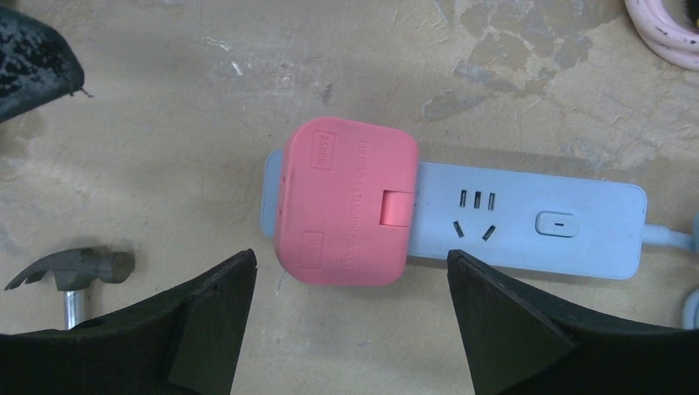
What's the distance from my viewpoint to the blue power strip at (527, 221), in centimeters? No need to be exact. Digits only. 16
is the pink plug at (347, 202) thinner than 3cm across No.
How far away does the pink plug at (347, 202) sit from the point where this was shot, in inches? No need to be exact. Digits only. 5
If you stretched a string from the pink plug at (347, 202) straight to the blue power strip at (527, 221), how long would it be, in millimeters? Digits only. 83
